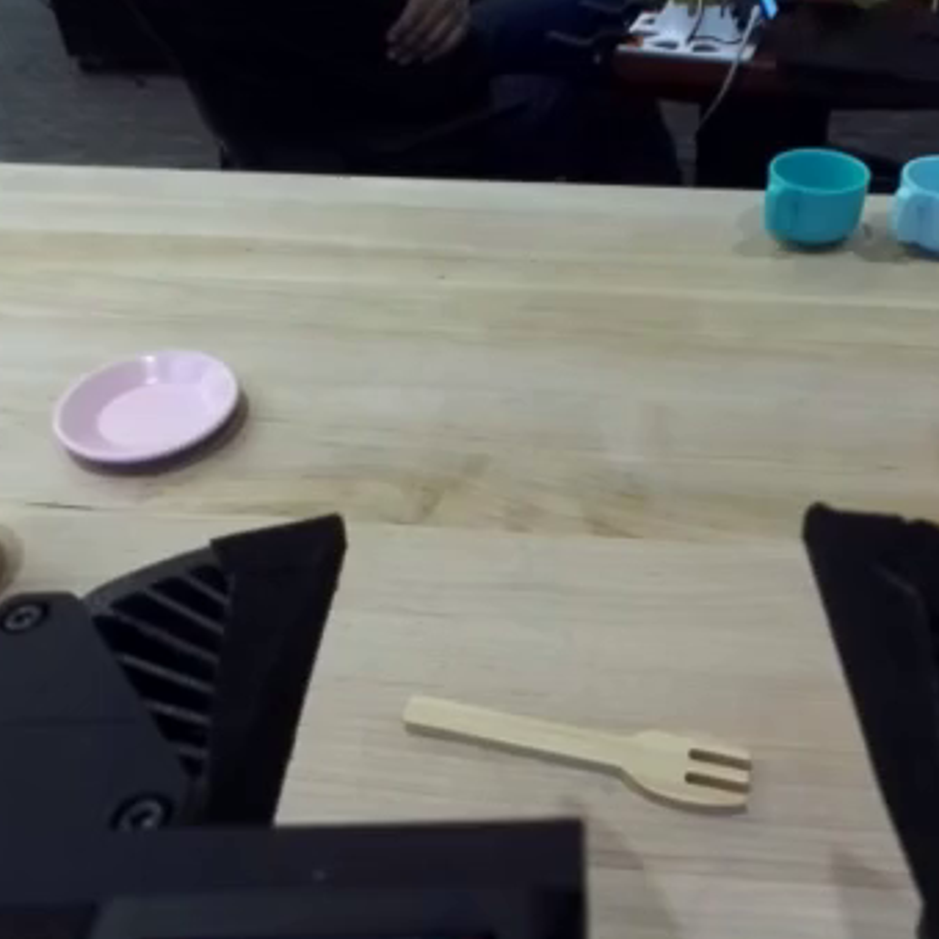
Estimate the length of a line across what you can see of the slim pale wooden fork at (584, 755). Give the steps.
Physical size ≈ 11.2 cm
Edge pixels: (406, 728), (749, 781)
Apparent size = sqrt((749 - 406)^2 + (781 - 728)^2) = 347 px
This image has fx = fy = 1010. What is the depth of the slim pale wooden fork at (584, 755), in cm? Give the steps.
Depth = focal length * physical size / apparent size = 1010 * 11.2 / 347 = 32.6 cm
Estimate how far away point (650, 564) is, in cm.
39.1
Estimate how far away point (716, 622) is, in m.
0.370
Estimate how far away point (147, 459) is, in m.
0.434
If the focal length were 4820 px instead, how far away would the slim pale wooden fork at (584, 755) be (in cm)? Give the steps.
Depth = focal length * physical size / apparent size = 4820 * 11.2 / 347 = 155.6 cm
